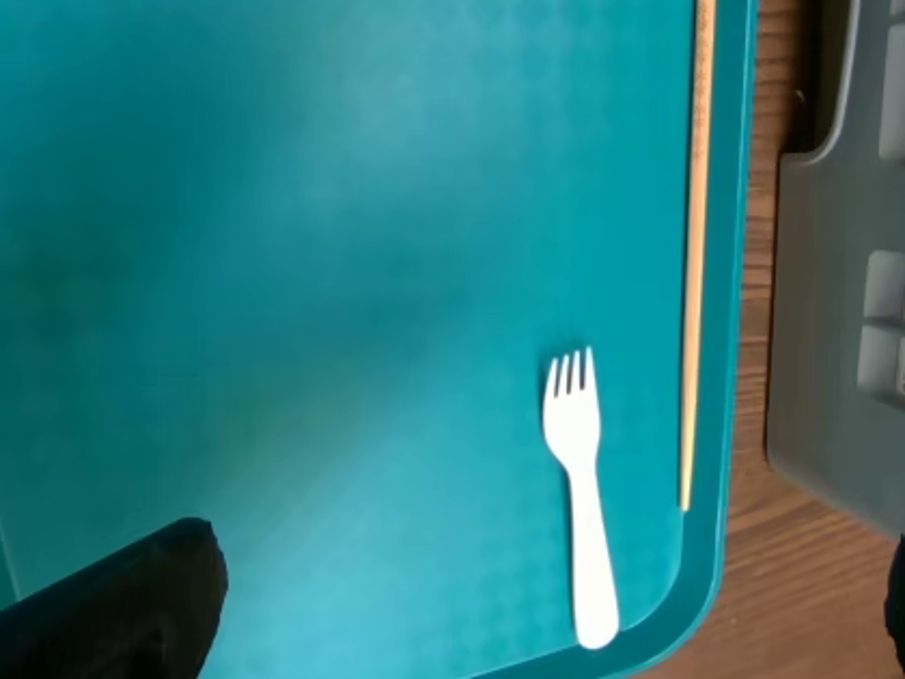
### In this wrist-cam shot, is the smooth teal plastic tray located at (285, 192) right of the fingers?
Nope

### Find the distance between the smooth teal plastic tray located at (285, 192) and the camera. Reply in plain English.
243 mm from the camera.

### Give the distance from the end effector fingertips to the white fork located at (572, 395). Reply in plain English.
Roughly 205 mm.

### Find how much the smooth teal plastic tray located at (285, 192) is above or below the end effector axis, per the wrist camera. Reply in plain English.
About 2 mm up.

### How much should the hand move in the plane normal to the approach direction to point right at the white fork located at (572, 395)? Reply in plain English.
Move 6 mm right and 92 mm down.

